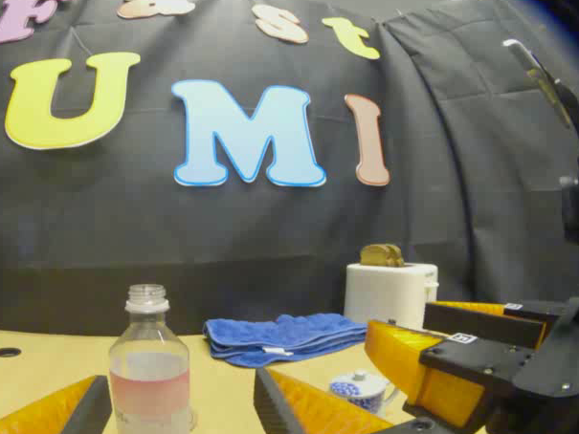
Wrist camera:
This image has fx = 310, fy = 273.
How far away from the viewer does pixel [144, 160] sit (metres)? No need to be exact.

0.60 metres

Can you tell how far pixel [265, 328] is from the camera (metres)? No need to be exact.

0.61 metres

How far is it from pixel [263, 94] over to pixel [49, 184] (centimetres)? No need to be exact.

59 centimetres

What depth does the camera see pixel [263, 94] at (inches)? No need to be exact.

30 inches

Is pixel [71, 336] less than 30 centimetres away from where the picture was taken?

No

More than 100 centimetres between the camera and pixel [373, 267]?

No

